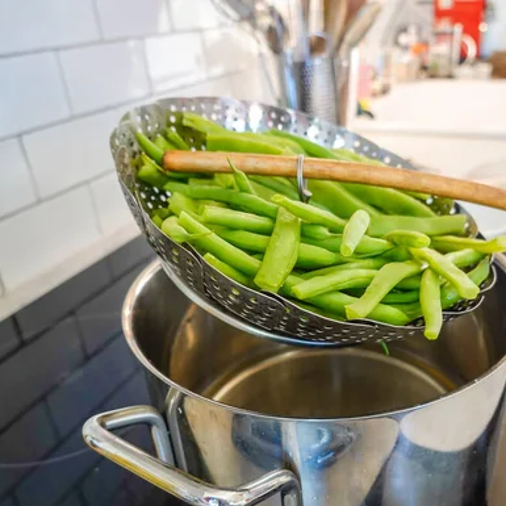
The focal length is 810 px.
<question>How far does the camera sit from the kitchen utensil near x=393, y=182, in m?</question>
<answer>0.461 metres.</answer>
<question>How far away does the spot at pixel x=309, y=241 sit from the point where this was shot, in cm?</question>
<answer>45.0 centimetres.</answer>
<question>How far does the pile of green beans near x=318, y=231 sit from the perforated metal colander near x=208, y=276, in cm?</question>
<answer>6.9 centimetres.</answer>
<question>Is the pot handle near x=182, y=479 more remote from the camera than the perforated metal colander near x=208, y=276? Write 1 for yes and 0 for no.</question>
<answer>0</answer>
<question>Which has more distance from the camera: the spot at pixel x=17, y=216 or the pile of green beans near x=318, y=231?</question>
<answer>The spot at pixel x=17, y=216.</answer>
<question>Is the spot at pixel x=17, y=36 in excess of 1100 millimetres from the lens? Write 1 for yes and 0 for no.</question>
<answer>0</answer>
